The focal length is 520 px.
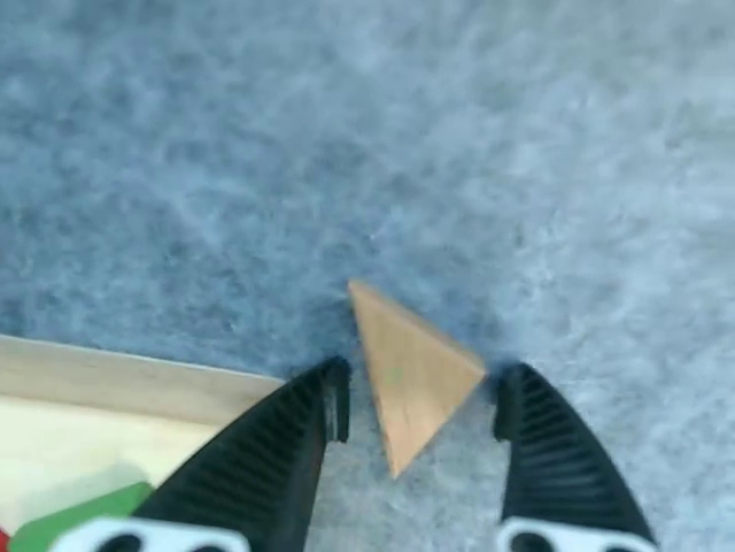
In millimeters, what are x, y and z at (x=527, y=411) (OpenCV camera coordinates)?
(29, 26, 101)

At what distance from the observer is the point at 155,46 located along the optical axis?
0.318ft

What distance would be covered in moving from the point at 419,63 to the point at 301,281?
0.05m

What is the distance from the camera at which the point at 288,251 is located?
4.30 inches

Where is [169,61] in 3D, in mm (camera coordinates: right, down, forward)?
(-40, -40, 98)

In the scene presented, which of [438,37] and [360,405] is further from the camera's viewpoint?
[360,405]

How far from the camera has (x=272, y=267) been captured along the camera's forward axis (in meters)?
0.11

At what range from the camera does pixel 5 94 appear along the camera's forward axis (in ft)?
0.33

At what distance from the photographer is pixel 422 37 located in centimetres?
9.5

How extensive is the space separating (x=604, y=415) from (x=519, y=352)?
0.03 meters

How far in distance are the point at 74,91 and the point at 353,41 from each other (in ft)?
0.18

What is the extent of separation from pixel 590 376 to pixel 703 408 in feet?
0.09

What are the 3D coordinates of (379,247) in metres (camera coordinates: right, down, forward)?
(0.000, -0.006, 0.108)

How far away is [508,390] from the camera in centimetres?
10.9

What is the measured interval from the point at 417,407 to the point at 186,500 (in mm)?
49

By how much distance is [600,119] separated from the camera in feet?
0.33

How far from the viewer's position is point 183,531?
7.4 centimetres

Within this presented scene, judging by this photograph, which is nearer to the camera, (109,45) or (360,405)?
(109,45)

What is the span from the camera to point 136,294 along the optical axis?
113 millimetres
